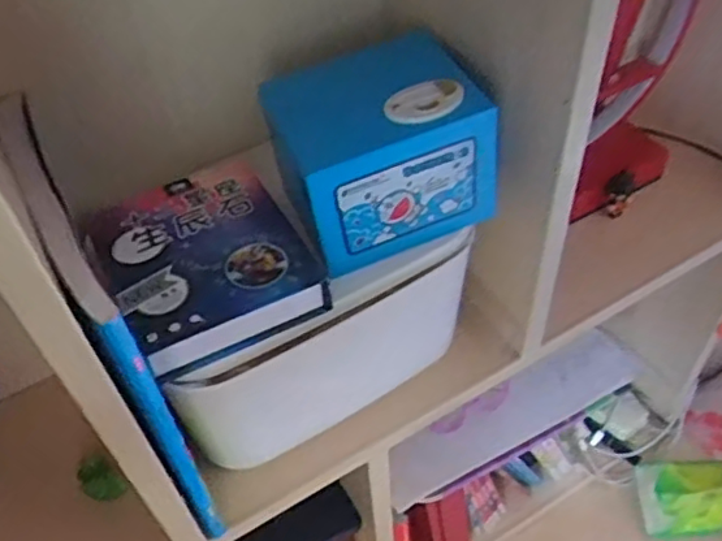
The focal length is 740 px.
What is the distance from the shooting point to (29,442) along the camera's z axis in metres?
0.587

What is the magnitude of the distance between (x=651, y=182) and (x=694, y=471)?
1.599ft

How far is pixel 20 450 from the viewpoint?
585 millimetres

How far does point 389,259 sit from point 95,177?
0.209m

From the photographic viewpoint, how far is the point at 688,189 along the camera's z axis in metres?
0.696

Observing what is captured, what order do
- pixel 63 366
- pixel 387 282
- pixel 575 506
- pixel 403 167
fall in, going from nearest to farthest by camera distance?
pixel 63 366 < pixel 403 167 < pixel 387 282 < pixel 575 506

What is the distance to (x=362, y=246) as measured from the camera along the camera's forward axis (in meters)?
0.465

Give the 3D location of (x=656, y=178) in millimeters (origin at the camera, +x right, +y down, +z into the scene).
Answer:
(279, -87, 699)

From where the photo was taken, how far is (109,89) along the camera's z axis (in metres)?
0.480

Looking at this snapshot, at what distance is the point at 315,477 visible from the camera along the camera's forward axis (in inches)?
22.14

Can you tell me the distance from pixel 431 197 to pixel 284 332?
124mm

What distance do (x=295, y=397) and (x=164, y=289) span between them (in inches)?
5.03

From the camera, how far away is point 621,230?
70.0 centimetres

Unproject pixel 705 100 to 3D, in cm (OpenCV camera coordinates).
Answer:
(33.1, -16.3, 71.1)

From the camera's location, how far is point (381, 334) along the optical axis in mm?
517

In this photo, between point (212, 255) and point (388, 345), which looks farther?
point (388, 345)

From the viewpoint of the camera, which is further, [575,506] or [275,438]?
[575,506]

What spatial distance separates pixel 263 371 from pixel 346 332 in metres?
0.060

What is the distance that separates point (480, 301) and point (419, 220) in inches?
7.47

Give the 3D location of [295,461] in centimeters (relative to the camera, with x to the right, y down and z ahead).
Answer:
(-4.9, 14.4, 55.7)

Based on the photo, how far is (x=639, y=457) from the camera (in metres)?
1.028

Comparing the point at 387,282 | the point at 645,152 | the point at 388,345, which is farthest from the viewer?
the point at 645,152

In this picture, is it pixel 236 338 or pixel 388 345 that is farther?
pixel 388 345
